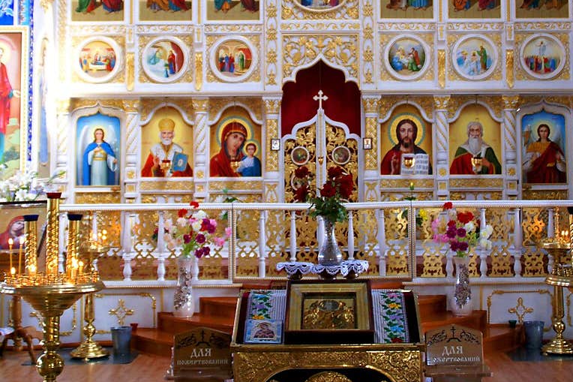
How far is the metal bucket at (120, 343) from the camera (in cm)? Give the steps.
Endpoints: (121, 325), (122, 357)
True size ≈ 34.8 cm
Size in pixels = √((122 − 121)² + (357 − 325)²) = 32 px
Focal length ≈ 950 px
Distance = focal length × true size / size in pixels = 950 × 34.8 / 32 = 1033.1 cm
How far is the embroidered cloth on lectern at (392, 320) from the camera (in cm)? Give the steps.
Endpoints: (388, 289), (392, 343)
True size ≈ 32.3 cm
Size in pixels = √((392 − 388)² + (343 − 289)²) = 54 px
Distance = focal length × true size / size in pixels = 950 × 32.3 / 54 = 568.2 cm
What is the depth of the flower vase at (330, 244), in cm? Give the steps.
Endpoints: (328, 218), (328, 269)
True size ≈ 38.2 cm
Size in pixels = 269 − 218 = 51 px
Distance = focal length × true size / size in pixels = 950 × 38.2 / 51 = 711.6 cm
